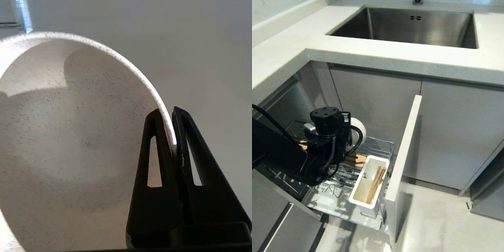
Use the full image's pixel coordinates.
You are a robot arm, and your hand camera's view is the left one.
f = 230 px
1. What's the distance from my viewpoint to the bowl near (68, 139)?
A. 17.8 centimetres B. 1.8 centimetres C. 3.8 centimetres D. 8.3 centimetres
A. 17.8 centimetres
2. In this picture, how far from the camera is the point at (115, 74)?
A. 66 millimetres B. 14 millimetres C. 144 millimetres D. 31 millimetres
C. 144 millimetres
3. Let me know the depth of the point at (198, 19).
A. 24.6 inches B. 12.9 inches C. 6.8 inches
C. 6.8 inches
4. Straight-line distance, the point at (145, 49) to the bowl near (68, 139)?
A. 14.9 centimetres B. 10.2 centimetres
B. 10.2 centimetres
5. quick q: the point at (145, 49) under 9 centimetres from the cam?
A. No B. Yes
A. No
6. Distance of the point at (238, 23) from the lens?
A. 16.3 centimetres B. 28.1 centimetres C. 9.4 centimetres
A. 16.3 centimetres
